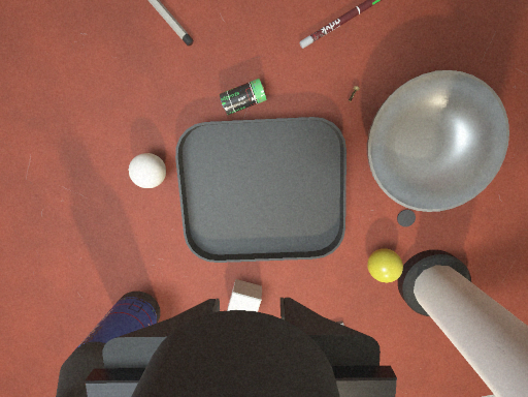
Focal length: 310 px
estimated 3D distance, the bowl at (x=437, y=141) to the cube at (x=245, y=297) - 308 millimeters
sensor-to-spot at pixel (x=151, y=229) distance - 418 millimeters
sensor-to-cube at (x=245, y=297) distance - 396 millimeters
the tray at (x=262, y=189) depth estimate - 401 millimeters
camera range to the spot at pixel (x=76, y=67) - 375 millimeters
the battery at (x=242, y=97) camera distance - 355 millimeters
